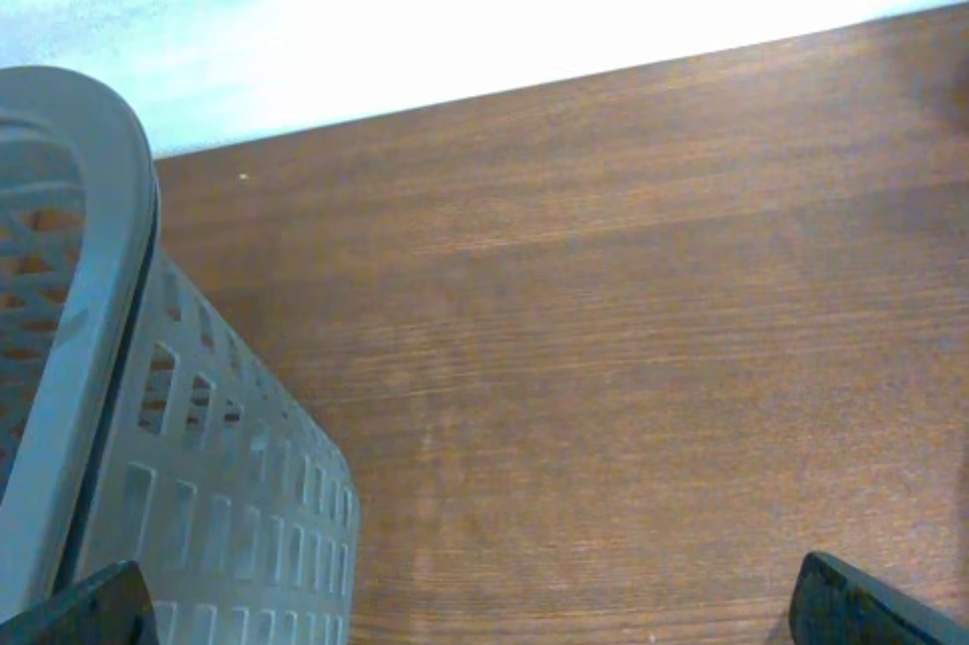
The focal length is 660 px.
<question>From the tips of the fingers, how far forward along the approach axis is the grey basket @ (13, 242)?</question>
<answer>166 millimetres or so.</answer>
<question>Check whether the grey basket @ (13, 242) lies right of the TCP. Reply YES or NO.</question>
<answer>NO.</answer>
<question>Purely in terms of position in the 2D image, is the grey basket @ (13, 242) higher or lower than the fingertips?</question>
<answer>In the 2D image, the grey basket @ (13, 242) appears higher than the fingertips.</answer>
